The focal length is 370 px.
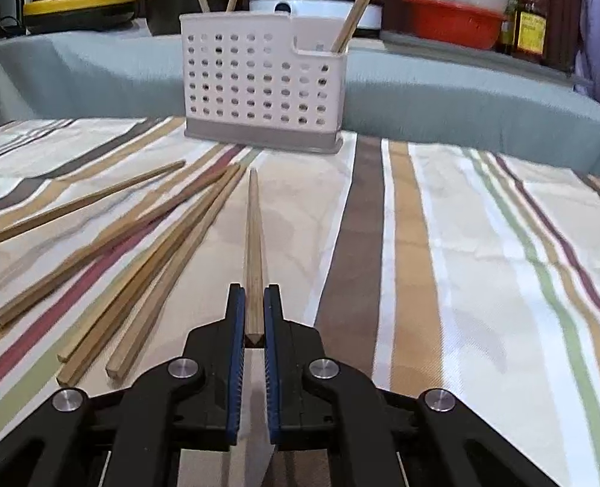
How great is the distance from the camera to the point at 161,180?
1.011ft

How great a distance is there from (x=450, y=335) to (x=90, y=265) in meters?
0.205

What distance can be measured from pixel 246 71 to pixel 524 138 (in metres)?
0.421

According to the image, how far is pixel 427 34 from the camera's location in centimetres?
56.9

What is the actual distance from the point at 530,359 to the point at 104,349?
20.7 centimetres

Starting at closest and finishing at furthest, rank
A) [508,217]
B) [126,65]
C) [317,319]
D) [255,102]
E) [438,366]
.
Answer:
[438,366] < [317,319] < [508,217] < [255,102] < [126,65]

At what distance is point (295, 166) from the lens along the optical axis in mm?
354

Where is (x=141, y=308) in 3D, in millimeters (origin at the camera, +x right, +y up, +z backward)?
(-77, -34, -171)

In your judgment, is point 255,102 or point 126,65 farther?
point 126,65

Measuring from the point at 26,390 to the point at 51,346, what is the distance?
2.8 centimetres

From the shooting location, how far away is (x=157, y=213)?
0.833ft

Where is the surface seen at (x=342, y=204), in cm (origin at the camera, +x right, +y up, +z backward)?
(3.3, 3.0, -29.1)

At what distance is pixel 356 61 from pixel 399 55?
78 mm

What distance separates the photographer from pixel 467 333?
6.91 inches

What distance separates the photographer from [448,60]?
52.5 cm

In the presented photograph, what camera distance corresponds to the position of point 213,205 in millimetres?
271

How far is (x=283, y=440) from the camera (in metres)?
0.068

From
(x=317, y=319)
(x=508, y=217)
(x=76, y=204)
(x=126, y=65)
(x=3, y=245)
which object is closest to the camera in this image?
(x=317, y=319)

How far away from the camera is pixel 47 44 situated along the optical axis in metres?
0.553

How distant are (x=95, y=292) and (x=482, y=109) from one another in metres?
0.528

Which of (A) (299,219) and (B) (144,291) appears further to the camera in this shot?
(A) (299,219)

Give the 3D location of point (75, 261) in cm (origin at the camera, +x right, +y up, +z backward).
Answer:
(-13.3, -1.4, -19.3)

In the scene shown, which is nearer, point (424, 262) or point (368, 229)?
point (424, 262)
